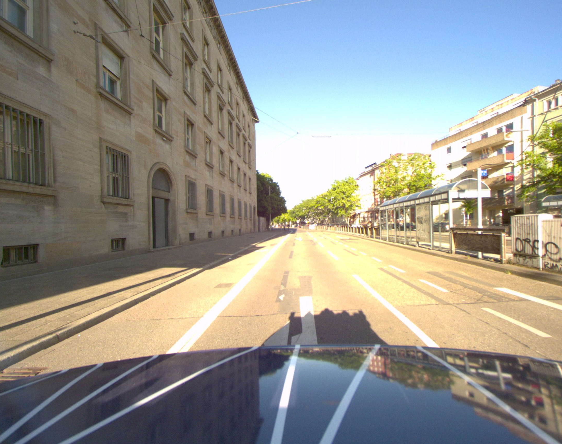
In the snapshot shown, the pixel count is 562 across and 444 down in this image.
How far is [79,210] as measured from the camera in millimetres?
8573

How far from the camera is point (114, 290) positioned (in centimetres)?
616

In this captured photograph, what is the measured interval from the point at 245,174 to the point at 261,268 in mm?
26364

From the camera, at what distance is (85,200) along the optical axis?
8805mm

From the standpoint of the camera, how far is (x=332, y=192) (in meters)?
63.8

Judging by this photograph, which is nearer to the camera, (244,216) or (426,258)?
(426,258)

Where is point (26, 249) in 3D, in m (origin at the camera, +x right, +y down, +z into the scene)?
(-6.92, 0.75, 6.99)

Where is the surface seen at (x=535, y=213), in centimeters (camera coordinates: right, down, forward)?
(3037, -101, 2590)

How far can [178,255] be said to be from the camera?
12203mm

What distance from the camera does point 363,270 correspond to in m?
7.94

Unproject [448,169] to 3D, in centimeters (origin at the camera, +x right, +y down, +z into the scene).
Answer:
(2853, -896, 3827)

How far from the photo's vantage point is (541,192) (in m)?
25.3

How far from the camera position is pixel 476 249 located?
25.0ft

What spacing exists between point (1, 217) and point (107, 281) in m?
2.81

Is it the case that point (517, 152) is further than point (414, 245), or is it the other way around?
point (517, 152)

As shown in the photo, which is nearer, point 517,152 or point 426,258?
point 426,258

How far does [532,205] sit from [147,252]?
39.5 metres

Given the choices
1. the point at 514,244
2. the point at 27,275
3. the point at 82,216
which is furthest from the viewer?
the point at 82,216

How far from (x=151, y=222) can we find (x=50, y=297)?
23.2 ft

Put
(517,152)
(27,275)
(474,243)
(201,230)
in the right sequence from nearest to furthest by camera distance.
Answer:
(27,275) → (474,243) → (201,230) → (517,152)

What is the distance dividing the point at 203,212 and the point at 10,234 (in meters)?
12.2

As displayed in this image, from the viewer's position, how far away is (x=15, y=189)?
21.8 ft

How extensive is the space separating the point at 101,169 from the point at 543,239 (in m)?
14.1
